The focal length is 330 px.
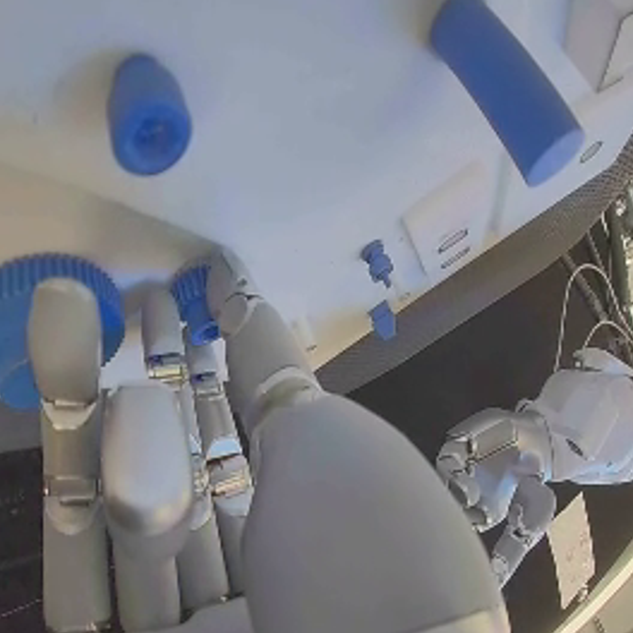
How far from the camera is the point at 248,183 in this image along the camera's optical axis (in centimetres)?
10.4

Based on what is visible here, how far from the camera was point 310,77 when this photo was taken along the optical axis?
82 mm

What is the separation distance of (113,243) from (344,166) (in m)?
0.083

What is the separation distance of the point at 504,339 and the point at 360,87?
0.738 m

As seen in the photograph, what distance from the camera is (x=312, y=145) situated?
0.341 feet

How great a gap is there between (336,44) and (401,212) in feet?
0.340

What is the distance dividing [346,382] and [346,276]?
37.0 centimetres

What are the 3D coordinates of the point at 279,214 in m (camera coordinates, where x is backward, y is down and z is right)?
(-0.125, -0.032, -0.014)

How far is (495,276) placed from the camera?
431mm

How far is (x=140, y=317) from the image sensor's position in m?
0.129

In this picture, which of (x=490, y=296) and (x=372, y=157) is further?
(x=490, y=296)

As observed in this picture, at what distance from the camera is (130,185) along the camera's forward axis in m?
0.078

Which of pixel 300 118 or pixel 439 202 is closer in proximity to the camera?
pixel 300 118

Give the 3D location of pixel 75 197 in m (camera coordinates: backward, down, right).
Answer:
(-0.070, -0.028, -0.062)

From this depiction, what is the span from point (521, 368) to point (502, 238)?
489 mm

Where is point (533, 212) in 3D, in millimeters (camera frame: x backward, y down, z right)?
(-262, -84, 197)

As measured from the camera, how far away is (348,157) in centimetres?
11.7

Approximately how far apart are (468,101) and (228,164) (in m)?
0.096

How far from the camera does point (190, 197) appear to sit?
9.5 centimetres

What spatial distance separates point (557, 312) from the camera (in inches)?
25.79

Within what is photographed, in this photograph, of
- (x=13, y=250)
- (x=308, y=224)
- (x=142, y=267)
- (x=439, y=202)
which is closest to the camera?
(x=13, y=250)

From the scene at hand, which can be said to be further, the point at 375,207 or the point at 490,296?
the point at 490,296

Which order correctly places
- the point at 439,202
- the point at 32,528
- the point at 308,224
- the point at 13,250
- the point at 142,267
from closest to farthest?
the point at 13,250 < the point at 142,267 < the point at 308,224 < the point at 439,202 < the point at 32,528
